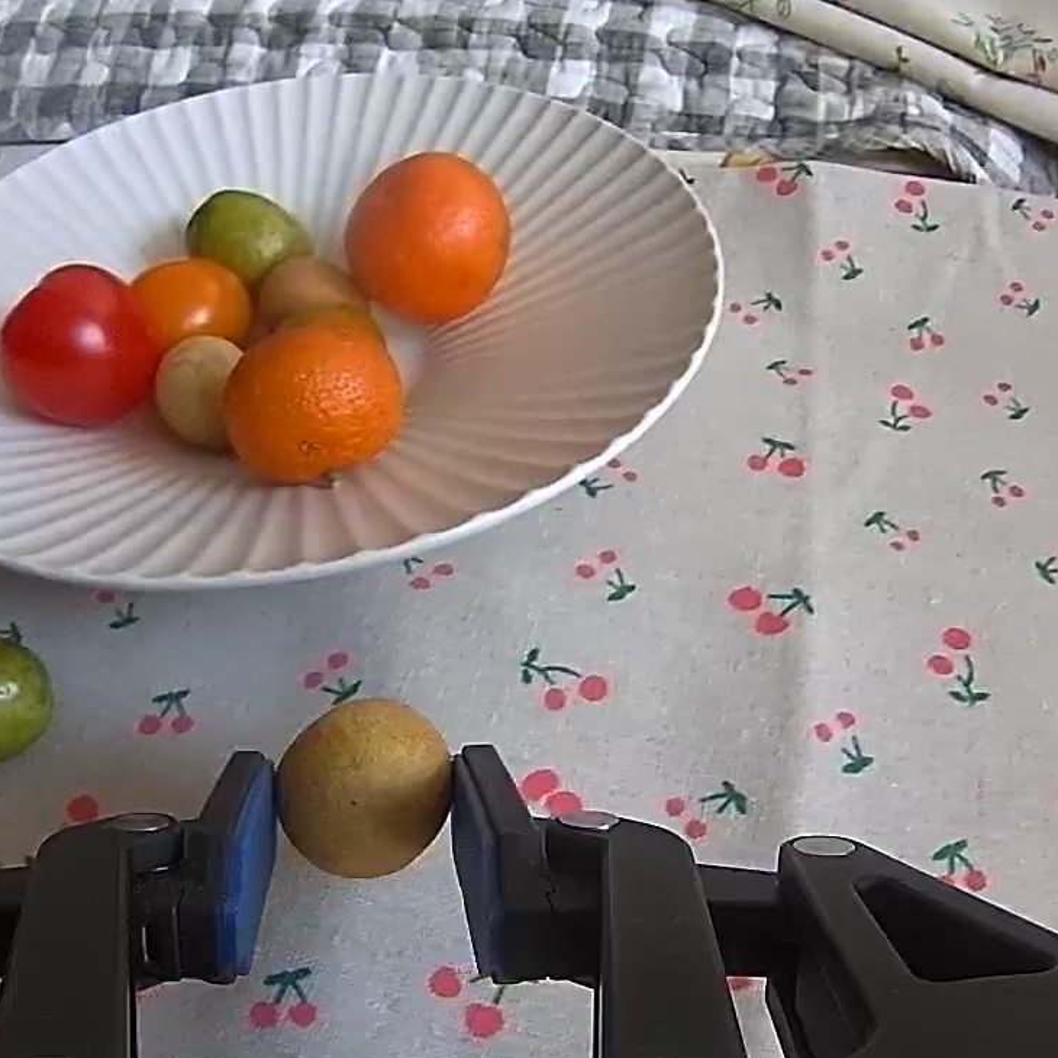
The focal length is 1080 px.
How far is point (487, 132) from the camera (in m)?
0.306
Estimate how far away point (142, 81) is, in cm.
39.1
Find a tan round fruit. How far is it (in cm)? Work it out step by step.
Position in the image: (368, 771)
Edges: (363, 700), (363, 877)
Apparent size = 877 - 700 = 177 px
Actual size ~ 2.3 cm
Depth = focal length * actual size / apparent size = 1080 * 2.3 / 177 = 14.0 cm
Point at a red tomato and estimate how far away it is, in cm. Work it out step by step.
Position in the image: (78, 354)
Edges: (34, 286), (121, 415)
Apparent size = sqrt((121 - 34)**2 + (415 - 286)**2) = 156 px
Actual size ~ 3.7 cm
Depth = focal length * actual size / apparent size = 1080 * 3.7 / 156 = 25.6 cm
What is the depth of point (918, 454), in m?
0.239
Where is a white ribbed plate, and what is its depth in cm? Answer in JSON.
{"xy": [594, 326], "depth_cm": 24.5}
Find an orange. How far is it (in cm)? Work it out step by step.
Position in the image: (425, 242)
Edges: (390, 309), (469, 161)
Apparent size = sqrt((469 - 390)**2 + (309 - 161)**2) = 168 px
Actual size ~ 4.3 cm
Depth = focal length * actual size / apparent size = 1080 * 4.3 / 168 = 27.6 cm
